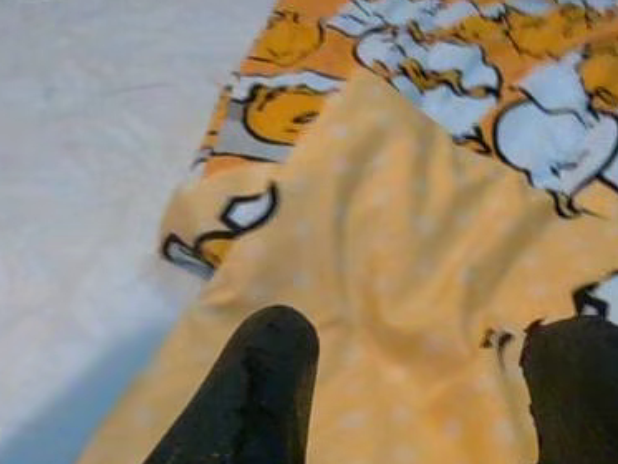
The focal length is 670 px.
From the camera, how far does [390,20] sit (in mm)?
824

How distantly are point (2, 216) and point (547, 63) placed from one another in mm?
502

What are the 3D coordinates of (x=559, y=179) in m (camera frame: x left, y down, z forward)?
(-0.177, -0.037, 0.466)

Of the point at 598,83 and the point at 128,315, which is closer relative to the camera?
the point at 128,315

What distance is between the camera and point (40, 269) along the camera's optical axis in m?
0.481

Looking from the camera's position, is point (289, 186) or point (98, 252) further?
point (98, 252)

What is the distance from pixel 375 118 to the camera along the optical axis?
40.1 cm

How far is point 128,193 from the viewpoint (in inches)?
21.96

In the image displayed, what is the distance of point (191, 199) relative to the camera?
1.374 feet

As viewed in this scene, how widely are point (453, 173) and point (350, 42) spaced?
41.9cm

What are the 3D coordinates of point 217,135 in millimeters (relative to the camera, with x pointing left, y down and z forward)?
(78, -83, 607)

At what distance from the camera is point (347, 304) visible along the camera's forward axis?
35.0 centimetres

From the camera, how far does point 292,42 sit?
2.595 feet

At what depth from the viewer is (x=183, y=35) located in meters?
0.898

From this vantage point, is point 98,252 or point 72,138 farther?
point 72,138

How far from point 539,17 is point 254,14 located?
375 millimetres

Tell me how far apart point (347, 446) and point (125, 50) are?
27.89 inches

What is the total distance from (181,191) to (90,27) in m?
0.642

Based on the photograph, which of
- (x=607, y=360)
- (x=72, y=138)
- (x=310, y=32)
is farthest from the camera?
(x=310, y=32)

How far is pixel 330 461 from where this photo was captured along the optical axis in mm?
286

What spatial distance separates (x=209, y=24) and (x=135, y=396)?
27.57 inches

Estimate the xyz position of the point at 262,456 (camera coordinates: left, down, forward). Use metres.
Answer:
(0.005, 0.023, 0.068)

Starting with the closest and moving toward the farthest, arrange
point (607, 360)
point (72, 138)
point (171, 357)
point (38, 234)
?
point (607, 360) < point (171, 357) < point (38, 234) < point (72, 138)
